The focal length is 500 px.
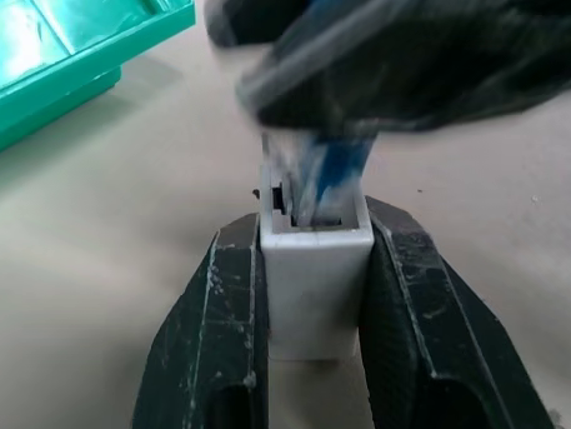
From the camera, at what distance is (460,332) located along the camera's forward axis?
63 millimetres

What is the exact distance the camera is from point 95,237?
0.114 m

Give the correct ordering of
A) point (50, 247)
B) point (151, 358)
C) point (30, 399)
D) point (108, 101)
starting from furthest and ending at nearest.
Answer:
point (108, 101)
point (50, 247)
point (30, 399)
point (151, 358)

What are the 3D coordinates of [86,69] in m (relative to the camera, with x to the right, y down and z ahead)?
(-0.048, -0.035, 0.116)

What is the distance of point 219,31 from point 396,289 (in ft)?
0.143

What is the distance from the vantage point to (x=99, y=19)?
0.117 meters

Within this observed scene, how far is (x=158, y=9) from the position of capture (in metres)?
0.127

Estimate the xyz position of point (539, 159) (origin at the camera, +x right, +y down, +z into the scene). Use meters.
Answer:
(0.070, -0.015, 0.137)

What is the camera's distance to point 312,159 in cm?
6.6

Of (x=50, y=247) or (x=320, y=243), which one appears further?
(x=50, y=247)

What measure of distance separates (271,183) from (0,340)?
0.201ft

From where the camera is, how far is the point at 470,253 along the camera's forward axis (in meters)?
0.111

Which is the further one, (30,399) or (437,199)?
(437,199)

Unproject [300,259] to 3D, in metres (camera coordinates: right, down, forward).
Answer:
(0.002, 0.007, 0.077)

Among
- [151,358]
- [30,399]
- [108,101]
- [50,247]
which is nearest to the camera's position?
[151,358]

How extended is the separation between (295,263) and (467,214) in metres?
0.060

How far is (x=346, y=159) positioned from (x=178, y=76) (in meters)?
0.119

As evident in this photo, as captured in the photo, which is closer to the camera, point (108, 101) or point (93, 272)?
point (93, 272)

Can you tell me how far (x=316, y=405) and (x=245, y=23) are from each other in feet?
0.202

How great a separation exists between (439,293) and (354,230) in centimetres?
1.6

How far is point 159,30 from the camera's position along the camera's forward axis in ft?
0.427

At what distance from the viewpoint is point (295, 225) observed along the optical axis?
0.258 feet

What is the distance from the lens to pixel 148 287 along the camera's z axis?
103mm
